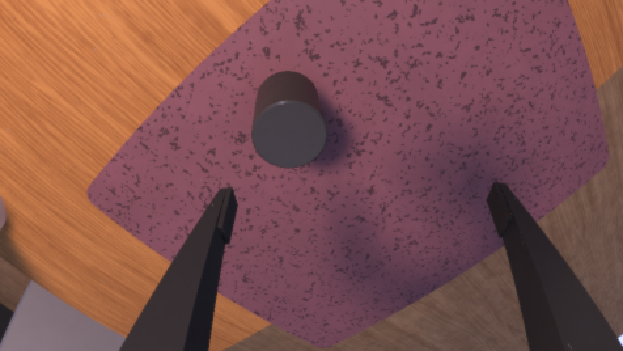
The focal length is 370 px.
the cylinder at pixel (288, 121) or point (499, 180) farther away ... point (499, 180)
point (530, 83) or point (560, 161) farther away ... point (560, 161)
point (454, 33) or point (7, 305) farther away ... point (7, 305)
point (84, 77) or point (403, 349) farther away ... point (403, 349)
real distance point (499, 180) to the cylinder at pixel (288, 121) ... 0.23 m
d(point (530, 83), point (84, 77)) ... 0.36 m
